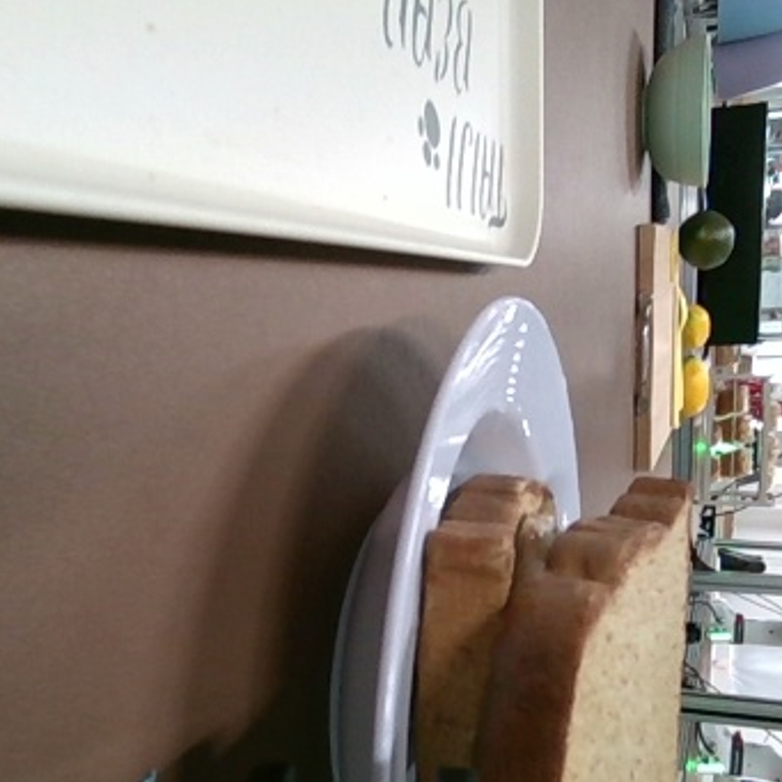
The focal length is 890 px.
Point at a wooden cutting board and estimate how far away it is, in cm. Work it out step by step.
Position in the image: (659, 301)
Endpoints: (658, 225), (658, 459)
Size in the image = 459 - 225 = 234 px
Real size ~ 23.9 cm
Depth = focal length * real size / size in the image = 890 * 23.9 / 234 = 90.9 cm
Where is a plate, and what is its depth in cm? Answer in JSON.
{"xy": [501, 409], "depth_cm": 25.9}
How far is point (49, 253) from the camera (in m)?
0.124
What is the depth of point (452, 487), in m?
0.251
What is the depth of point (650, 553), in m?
0.220
